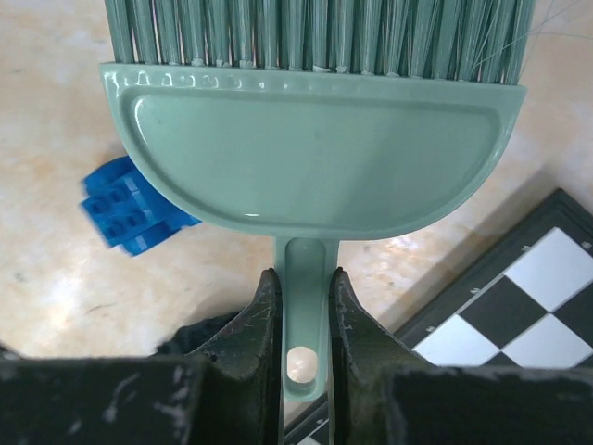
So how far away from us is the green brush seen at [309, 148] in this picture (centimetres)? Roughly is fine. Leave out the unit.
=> 12
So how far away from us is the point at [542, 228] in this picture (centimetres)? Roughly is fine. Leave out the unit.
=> 20
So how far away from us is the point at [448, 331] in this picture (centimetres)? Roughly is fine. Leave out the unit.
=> 23
